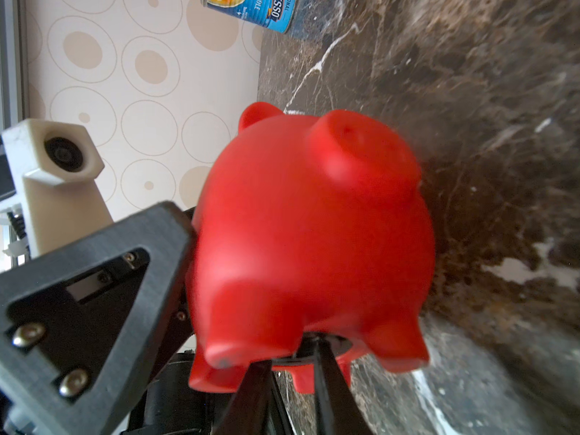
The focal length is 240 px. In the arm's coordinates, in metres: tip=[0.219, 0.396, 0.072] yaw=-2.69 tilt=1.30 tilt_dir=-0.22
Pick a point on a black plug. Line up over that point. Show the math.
Black plug: pixel (340, 344)
Spot straight below the gripper: (293, 355)
Error right in the image ≈ 0.012 m
Error up in the image ≈ 0.006 m
Image right, in the arm's axes = (cos(yaw), sin(yaw)) = (cos(-2.69), sin(-2.69)) = (-0.900, -0.436)
Image up, in the arm's axes = (-sin(yaw), cos(yaw)) = (0.436, -0.900)
Move = error right × image right + error up × image up = 0.012 × (-0.900, -0.436) + 0.006 × (0.436, -0.900) = (-0.008, -0.011) m
Target = tip + move = (0.219, 0.396) + (-0.008, -0.011) = (0.211, 0.385) m
Length of the move = √((-0.008)² + (-0.011)²) = 0.014 m
Lined up already (within 0.02 m)? 0.014 < 0.02, so yes
